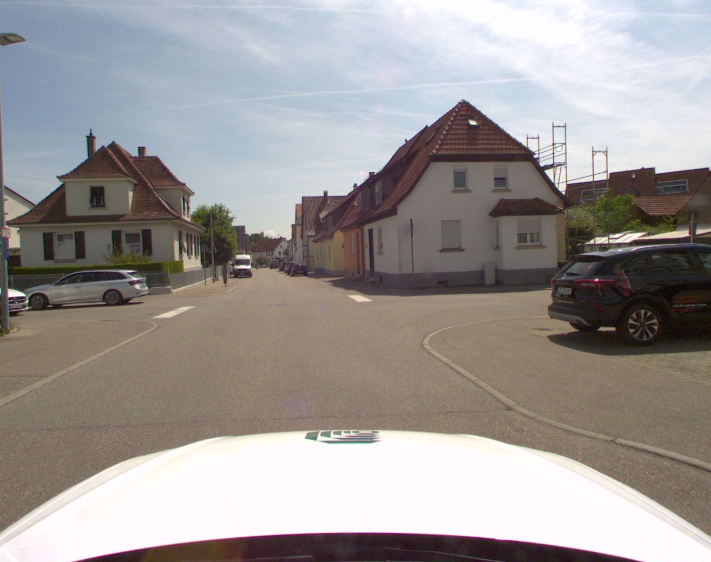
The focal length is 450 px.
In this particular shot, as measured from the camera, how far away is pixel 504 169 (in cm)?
2247

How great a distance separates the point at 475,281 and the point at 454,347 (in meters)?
15.0

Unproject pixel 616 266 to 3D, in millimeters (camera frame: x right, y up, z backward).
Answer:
(4451, 257, -7948)

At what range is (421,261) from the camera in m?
21.8

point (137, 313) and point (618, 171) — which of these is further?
point (618, 171)

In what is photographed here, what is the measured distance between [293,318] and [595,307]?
7.11 metres

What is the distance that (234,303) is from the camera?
16.6 metres

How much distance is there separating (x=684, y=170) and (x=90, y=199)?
8133 cm

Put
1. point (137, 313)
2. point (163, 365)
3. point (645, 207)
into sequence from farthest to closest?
point (645, 207)
point (137, 313)
point (163, 365)

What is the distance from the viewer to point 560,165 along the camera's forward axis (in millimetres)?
25154

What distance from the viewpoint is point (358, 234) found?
30857 millimetres

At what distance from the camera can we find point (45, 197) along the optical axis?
2724cm

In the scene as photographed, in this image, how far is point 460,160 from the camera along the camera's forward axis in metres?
21.8

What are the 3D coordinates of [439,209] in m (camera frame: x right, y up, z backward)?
(4.02, 3.41, -21.82)

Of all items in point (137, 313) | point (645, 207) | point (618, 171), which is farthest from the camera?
point (618, 171)

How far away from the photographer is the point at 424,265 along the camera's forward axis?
21.8 meters

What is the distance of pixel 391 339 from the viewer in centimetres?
890

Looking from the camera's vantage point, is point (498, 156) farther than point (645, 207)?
No

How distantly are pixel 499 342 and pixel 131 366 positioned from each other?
6109 mm

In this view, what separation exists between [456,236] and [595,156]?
24.5 ft

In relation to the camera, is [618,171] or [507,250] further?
[618,171]

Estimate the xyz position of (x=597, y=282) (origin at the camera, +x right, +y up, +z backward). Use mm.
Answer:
(4083, -18, -7847)

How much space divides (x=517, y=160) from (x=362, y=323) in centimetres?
1560
